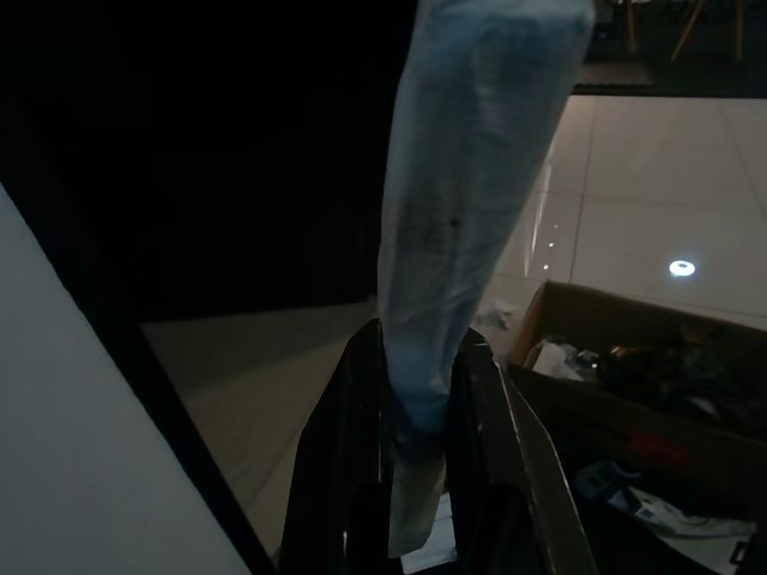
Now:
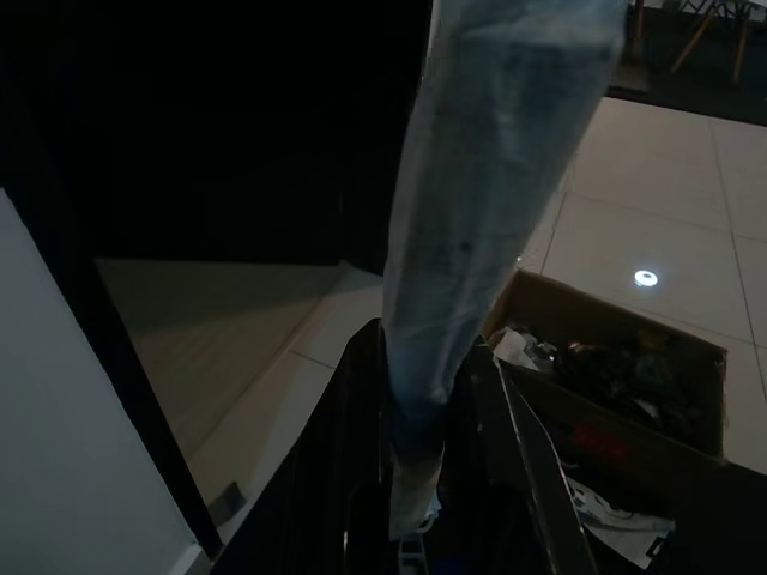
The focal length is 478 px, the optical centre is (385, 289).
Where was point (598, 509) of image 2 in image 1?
[670, 518]
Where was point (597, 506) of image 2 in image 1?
[668, 515]
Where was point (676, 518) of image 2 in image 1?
[756, 519]
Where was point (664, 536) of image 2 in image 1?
[746, 539]
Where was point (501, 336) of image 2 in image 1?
[539, 349]
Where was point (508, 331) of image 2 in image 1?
[546, 344]
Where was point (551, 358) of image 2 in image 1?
[594, 366]
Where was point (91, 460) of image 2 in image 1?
[157, 524]
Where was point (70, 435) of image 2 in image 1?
[135, 502]
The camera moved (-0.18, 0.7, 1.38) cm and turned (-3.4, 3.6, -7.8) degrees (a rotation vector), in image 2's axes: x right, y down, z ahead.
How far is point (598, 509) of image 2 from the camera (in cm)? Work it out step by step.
In image 1: (670, 518)
Lens distortion: small
Without the rotation = (670, 518) rotated by (3.4, -3.6, 7.8) degrees = (594, 510)
Parallax in x = 594 - 598 = -4 px, too small to triangulate
Estimated depth ≈ 81.6 cm
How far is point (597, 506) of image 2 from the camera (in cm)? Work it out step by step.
In image 1: (668, 515)
Lens distortion: small
Without the rotation = (668, 515) rotated by (3.4, -3.6, 7.8) degrees = (593, 507)
Parallax in x = 593 - 597 = -4 px, too small to triangulate
Estimated depth ≈ 81.8 cm
